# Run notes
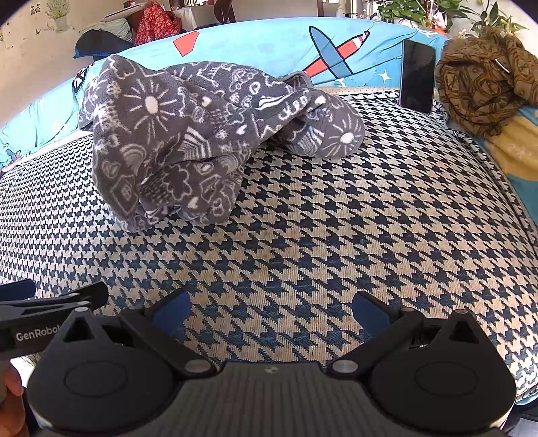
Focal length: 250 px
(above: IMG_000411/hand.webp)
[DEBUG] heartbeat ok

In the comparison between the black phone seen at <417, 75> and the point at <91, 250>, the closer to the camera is the point at <91, 250>.
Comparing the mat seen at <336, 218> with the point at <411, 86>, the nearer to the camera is the mat seen at <336, 218>.
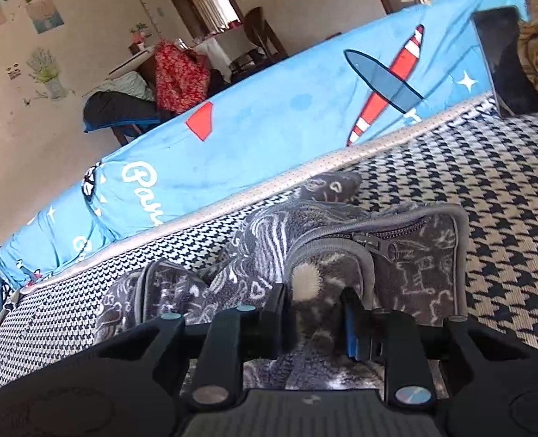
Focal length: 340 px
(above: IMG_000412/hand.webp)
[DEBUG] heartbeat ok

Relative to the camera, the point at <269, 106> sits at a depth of 518 mm.
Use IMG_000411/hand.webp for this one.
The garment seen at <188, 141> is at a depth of 226 mm.
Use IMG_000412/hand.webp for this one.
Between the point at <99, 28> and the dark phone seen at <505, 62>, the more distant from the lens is the point at <99, 28>.
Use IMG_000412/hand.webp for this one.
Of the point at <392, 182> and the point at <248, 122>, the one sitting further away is the point at <248, 122>.
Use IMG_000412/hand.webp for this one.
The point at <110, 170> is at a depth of 669 mm.
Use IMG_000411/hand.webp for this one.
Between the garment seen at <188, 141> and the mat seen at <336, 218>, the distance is 163 mm.
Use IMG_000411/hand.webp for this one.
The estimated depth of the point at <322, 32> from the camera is 375 mm.
